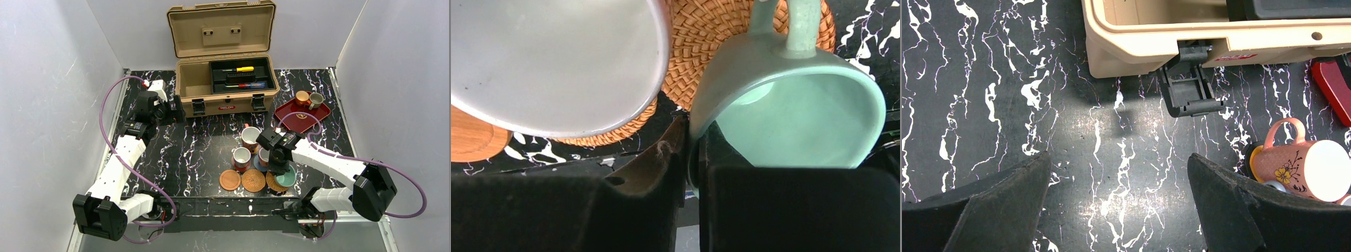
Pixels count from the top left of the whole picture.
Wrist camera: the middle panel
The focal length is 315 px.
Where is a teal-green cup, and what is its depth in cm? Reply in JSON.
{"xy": [794, 108], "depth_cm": 16.9}
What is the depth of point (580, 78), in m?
0.100
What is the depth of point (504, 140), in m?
0.217
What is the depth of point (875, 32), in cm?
18.3
